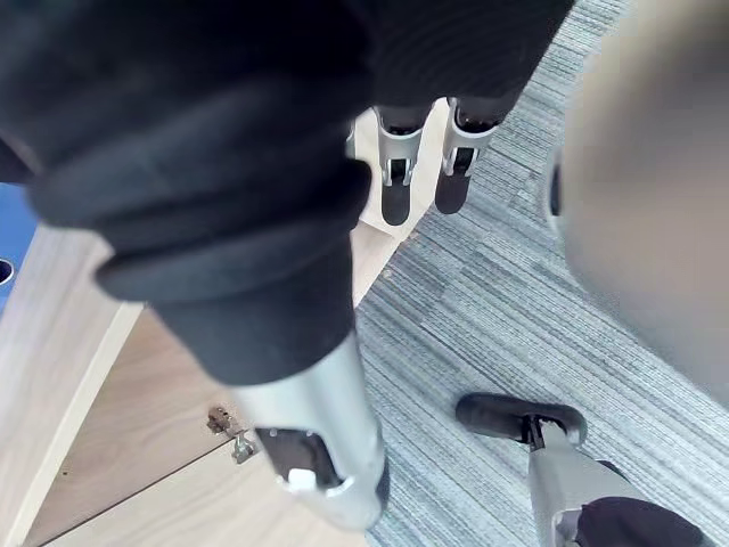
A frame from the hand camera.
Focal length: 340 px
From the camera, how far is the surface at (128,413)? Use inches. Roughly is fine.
Approximately 18 inches
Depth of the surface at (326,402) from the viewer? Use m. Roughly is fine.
Approximately 0.08 meters
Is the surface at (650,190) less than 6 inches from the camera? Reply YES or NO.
YES
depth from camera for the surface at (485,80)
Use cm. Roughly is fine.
Approximately 6 centimeters
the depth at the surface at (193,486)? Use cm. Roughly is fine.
Approximately 45 centimeters
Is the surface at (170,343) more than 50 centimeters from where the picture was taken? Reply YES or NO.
YES
